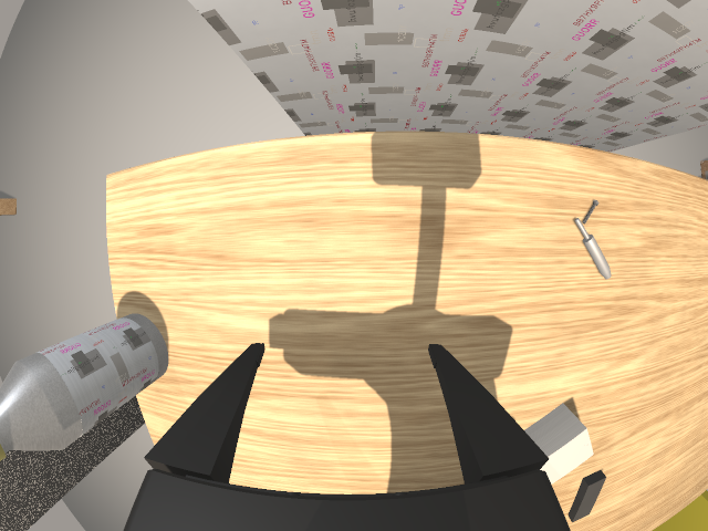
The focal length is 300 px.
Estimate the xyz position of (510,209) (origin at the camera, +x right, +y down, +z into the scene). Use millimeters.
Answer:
(105, -38, 182)

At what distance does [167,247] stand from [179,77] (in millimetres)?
1381

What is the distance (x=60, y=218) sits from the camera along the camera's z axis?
1.204 metres

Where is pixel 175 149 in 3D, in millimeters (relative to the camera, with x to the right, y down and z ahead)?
(-784, -508, 1099)

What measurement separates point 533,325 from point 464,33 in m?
0.501

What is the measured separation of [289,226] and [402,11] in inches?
16.63

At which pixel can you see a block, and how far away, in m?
(586,496), 0.194 m

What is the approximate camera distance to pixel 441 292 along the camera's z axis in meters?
0.193

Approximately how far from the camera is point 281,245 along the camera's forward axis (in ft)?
0.646

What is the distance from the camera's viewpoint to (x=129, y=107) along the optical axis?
1.088 meters

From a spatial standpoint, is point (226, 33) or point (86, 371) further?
point (226, 33)

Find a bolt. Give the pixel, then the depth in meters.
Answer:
[590,211], 0.173 meters

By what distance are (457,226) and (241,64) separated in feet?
4.283

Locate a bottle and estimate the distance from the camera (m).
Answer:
(79,383), 0.120 m

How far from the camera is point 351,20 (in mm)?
380

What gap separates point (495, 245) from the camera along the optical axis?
18.6cm

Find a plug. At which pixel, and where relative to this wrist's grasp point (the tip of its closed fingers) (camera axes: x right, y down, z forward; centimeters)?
(594,251), offset (18.0, -5.7, 0.4)

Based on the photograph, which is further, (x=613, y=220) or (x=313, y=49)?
(x=313, y=49)

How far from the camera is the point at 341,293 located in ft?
0.650

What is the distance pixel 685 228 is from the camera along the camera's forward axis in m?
0.166

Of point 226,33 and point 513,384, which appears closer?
point 513,384
